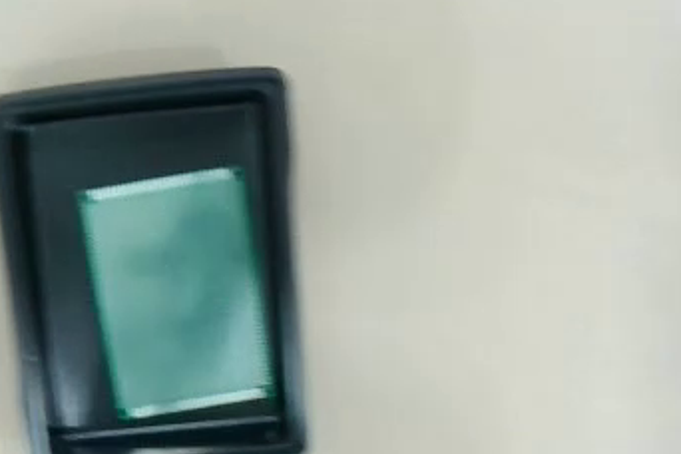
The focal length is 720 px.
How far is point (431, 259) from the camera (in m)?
0.365
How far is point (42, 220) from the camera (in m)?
0.340
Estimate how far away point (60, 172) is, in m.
0.337
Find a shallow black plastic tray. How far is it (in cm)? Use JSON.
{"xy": [70, 140], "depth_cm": 33.5}
